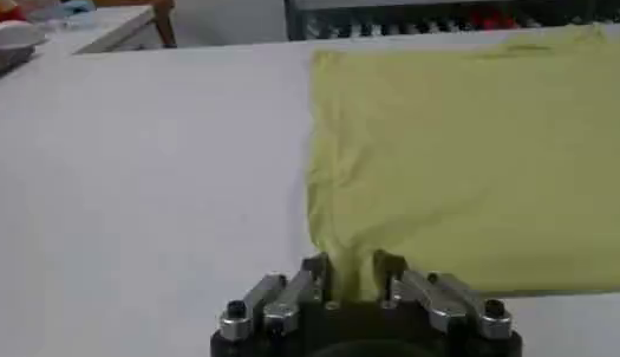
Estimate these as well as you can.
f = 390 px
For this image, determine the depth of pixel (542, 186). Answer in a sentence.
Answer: In camera coordinates, pixel (542, 186) has a depth of 28.1 centimeters.
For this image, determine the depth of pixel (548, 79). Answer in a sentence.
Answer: In camera coordinates, pixel (548, 79) has a depth of 43.8 centimeters.
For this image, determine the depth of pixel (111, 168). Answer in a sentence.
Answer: In camera coordinates, pixel (111, 168) has a depth of 35.1 centimeters.
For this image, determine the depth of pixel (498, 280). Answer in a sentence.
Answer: In camera coordinates, pixel (498, 280) has a depth of 21.6 centimeters.
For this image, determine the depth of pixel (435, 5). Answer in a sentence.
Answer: In camera coordinates, pixel (435, 5) has a depth of 143.8 centimeters.
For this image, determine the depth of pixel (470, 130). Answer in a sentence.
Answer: In camera coordinates, pixel (470, 130) has a depth of 35.7 centimeters.
